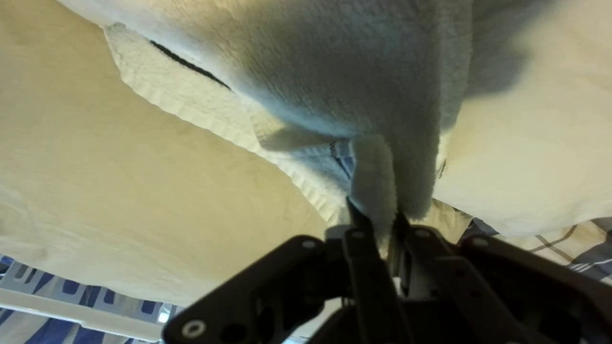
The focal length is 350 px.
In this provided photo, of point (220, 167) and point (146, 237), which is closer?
point (220, 167)

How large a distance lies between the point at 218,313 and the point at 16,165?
372 millimetres

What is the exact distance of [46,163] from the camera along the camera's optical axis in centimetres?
34.2

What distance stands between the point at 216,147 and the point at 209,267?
17.5cm

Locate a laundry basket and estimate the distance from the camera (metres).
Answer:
[81,310], 0.554 metres

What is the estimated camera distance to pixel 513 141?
24.1cm

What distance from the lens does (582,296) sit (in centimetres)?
9.4

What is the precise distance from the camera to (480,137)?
0.245 meters

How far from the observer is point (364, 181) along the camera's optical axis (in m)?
0.140

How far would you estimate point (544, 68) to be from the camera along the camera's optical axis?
191 millimetres

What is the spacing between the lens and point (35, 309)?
1.702 ft

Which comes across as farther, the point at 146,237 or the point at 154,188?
the point at 146,237

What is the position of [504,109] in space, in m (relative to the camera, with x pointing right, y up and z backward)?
(0.123, 0.040, -0.219)

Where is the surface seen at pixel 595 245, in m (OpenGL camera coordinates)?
(0.502, -0.126, -0.613)

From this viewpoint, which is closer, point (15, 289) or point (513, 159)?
point (513, 159)

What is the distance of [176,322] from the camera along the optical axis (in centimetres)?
8.5

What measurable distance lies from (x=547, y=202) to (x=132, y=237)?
42.0 cm
